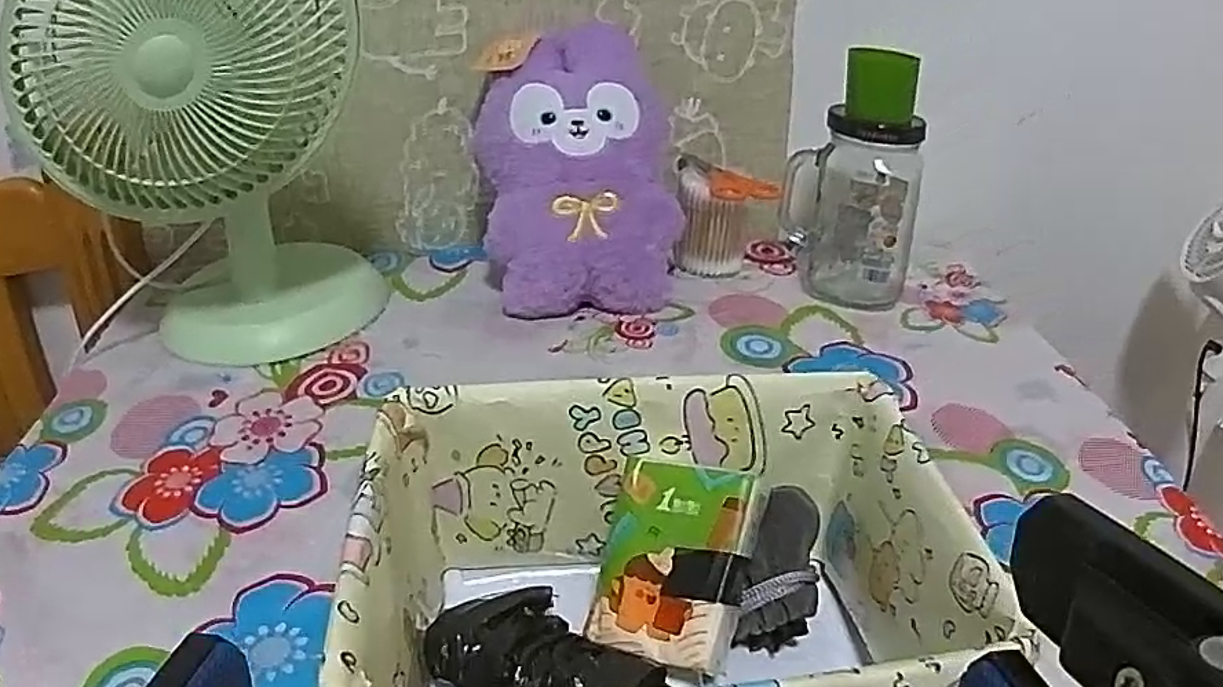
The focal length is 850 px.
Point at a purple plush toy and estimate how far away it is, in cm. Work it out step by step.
Location: (570, 131)
Opposite edges: (491, 183), (667, 162)
Size in pixels = sqrt((667 - 491)**2 + (183 - 162)**2) = 177 px
Real size ~ 12.5 cm
Depth = focal length * real size / size in pixels = 850 * 12.5 / 177 = 60.0 cm
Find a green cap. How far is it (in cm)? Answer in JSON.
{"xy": [883, 81], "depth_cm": 52.7}
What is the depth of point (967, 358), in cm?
54.4
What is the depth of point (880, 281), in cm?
59.1
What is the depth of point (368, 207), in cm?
67.4
